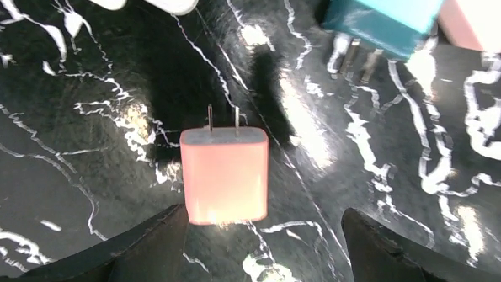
| end effector advance needed to reach the pink power strip at pixel (489, 11) | 6.6 cm |
| gripper lateral delta to the pink power strip at pixel (489, 11) | 9.8 cm to the right |
